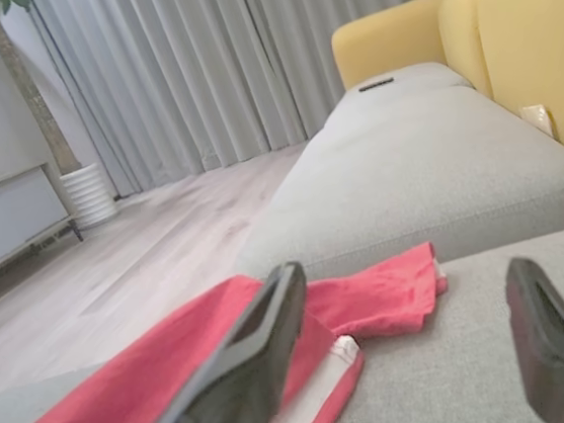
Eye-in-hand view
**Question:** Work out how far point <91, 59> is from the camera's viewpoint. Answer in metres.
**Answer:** It's roughly 4.013 m from the lens.

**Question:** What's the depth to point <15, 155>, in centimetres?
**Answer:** About 348.8 cm.

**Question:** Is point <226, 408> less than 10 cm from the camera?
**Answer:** Yes

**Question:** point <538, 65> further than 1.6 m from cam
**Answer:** No

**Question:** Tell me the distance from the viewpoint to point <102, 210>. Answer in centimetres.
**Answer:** 354.3 cm, roughly.

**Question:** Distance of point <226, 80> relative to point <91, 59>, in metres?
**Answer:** Just about 0.960 m.

